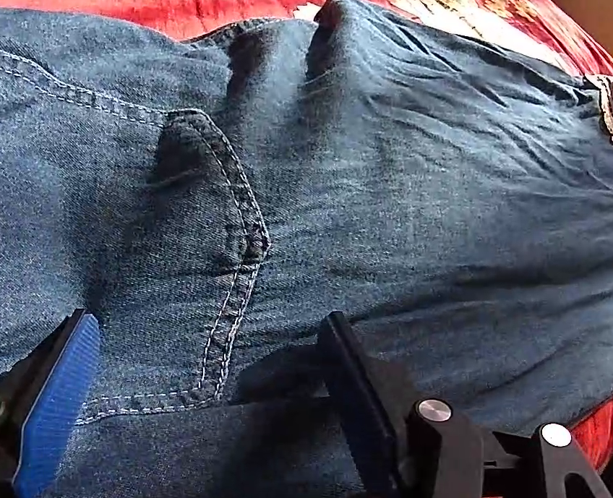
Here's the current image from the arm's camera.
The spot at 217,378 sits 4.3 in from the camera.
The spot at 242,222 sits 4.7 in from the camera.
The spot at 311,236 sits 5.2 in from the camera.
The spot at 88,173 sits 4.2 in from the camera.
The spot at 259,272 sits 4.7 in from the camera.
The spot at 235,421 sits 4.1 in from the camera.
